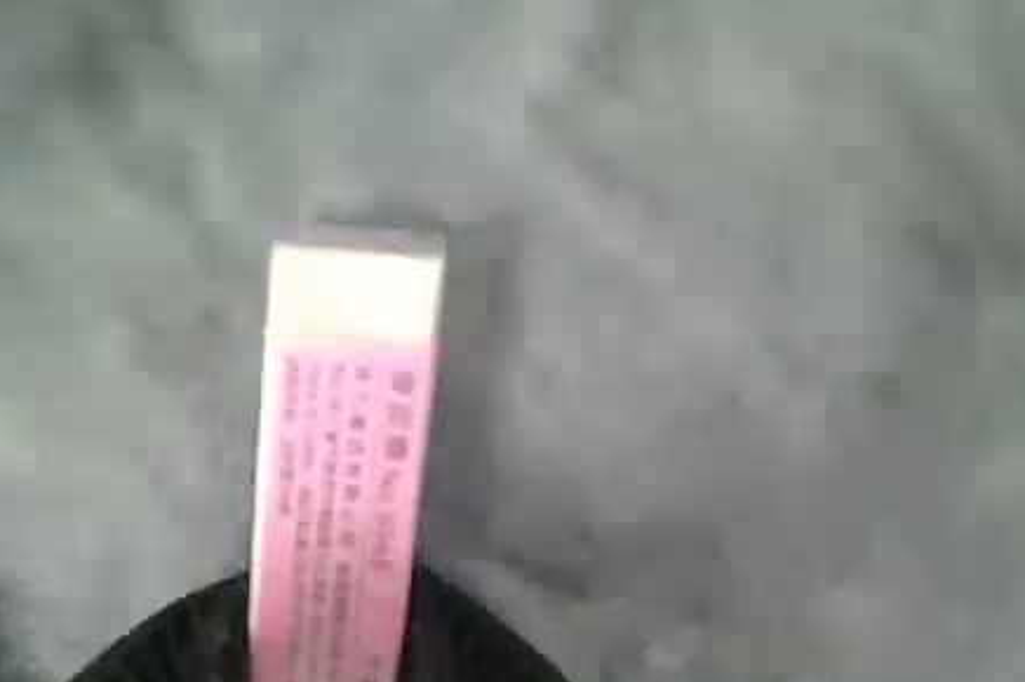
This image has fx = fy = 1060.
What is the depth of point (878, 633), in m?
0.123
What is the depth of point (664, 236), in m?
0.107
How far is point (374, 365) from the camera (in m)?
0.099
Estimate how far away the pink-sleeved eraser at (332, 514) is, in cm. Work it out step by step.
Physical size ~ 1.6 cm
Endpoints: (255, 508), (417, 521)
Size in the image = sqrt((417 - 255)**2 + (521 - 508)**2) = 163 px
Distance from the camera = focal length * physical size / size in the image = 1060 * 1.6 / 163 = 10.4 cm
